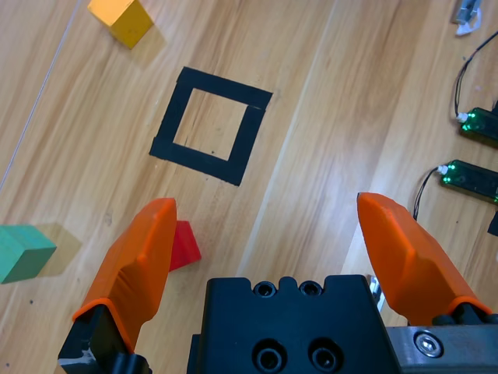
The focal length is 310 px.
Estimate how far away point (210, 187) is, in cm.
31.0
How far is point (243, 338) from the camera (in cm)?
6.7
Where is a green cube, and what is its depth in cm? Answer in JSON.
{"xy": [23, 251], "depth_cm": 28.4}
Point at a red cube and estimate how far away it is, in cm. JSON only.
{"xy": [185, 245], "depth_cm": 27.6}
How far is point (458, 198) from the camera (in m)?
0.278
